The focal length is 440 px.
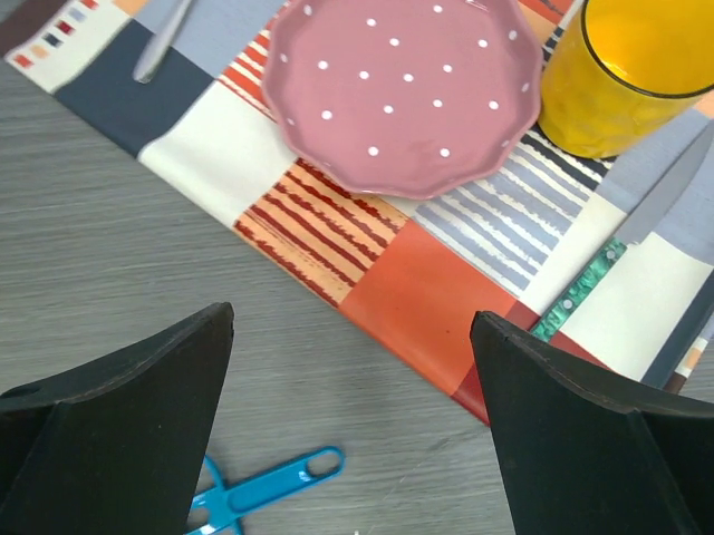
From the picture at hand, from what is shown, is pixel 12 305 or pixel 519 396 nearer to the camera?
pixel 519 396

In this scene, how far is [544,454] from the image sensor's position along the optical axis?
9.3 centimetres

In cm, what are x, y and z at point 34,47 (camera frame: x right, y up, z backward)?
(-25.6, 17.3, -34.1)

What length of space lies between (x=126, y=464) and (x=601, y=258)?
11.69 inches

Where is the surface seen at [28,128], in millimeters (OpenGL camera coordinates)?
(-251, 105, -329)

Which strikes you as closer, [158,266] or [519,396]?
[519,396]

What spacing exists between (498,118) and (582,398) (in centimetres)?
27.2

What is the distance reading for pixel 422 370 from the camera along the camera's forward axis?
0.282 m

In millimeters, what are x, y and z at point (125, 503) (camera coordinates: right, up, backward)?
(-45, -46, -84)

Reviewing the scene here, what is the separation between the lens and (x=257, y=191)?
1.015 feet

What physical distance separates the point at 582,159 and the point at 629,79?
0.067 meters

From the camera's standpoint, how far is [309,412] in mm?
284

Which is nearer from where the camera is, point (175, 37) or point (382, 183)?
point (382, 183)

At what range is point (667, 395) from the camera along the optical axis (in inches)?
3.10

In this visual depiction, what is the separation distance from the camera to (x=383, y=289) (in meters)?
0.293

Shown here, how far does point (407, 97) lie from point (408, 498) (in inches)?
10.69

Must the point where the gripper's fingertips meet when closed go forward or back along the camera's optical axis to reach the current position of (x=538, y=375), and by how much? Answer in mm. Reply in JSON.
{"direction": "back", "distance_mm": 53}

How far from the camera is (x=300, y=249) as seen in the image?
11.65 inches

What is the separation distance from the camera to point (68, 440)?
0.068 metres

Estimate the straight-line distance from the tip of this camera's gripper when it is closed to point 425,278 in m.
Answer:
0.154

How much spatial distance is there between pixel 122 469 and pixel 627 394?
0.310ft

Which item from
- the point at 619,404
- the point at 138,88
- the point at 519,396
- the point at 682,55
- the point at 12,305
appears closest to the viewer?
the point at 619,404

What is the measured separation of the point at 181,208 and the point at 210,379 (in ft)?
0.708

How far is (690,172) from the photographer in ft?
1.000

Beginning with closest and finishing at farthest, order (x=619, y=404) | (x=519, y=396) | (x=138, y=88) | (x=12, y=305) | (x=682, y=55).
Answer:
1. (x=619, y=404)
2. (x=519, y=396)
3. (x=682, y=55)
4. (x=12, y=305)
5. (x=138, y=88)

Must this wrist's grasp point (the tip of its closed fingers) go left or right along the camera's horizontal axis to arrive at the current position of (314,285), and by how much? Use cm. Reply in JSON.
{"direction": "left", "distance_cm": 2.7}

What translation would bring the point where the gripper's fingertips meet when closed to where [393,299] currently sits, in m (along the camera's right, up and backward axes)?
(0.026, -0.004, -0.142)
